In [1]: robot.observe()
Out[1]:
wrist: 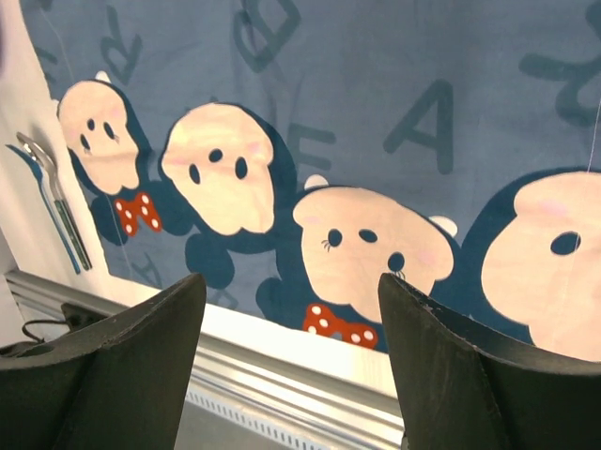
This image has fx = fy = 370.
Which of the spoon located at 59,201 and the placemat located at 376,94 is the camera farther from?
The spoon

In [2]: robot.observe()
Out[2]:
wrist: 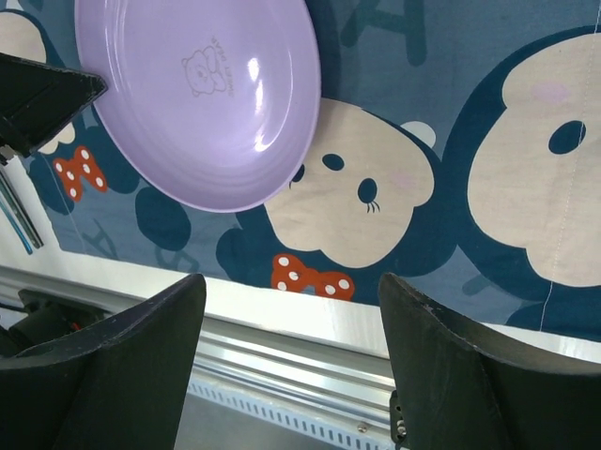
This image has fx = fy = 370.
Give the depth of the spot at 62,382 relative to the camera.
0.058 metres

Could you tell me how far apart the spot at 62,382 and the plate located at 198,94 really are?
0.256 metres

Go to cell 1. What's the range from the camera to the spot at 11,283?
0.744 metres

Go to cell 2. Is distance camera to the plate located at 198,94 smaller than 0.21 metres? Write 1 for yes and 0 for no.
0

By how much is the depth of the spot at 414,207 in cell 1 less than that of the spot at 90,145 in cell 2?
0.085 metres

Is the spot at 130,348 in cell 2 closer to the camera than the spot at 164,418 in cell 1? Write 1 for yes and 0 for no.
1

